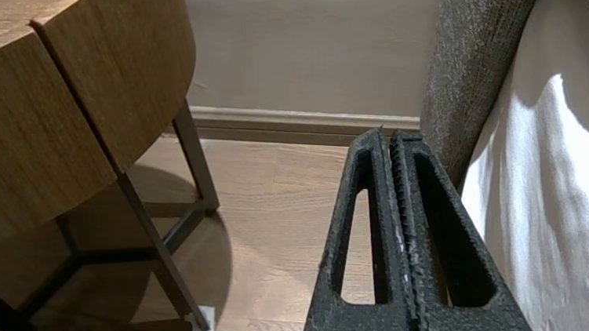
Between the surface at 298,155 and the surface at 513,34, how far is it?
62.5 centimetres

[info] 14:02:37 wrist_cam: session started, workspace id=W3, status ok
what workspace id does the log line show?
W3

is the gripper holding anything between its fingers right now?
no, it's empty

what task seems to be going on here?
an empty gripper seems to be moving through a room near a small table, but the exact task isn't clear.

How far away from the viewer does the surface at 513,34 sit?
44.7 centimetres

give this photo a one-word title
bedside

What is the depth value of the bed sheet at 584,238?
29.7 centimetres

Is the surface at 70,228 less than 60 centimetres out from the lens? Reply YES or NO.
NO

